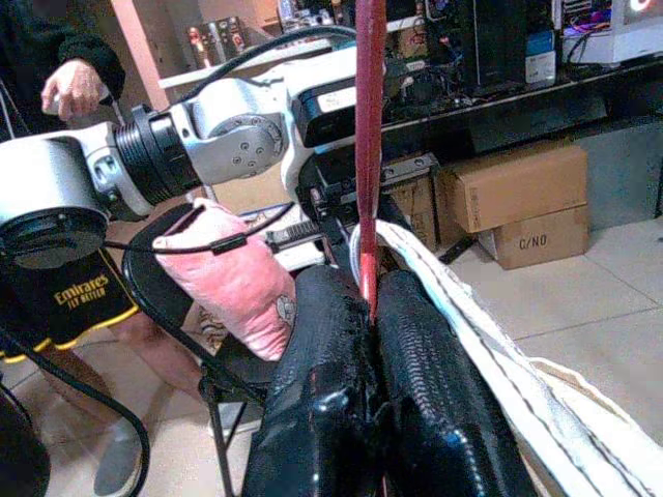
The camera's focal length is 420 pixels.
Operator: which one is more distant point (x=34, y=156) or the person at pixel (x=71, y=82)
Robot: That's the person at pixel (x=71, y=82).
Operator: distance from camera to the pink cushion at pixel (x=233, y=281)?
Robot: 901 mm from the camera.
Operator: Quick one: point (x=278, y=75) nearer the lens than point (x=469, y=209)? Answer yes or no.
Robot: Yes
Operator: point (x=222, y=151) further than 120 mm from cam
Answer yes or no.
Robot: Yes
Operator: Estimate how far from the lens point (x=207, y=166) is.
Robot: It's roughly 294 mm from the lens.
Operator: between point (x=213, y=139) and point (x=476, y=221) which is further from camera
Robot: Point (x=476, y=221) is further away.
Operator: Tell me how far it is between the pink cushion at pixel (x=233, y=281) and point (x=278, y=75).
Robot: Roughly 682 mm.
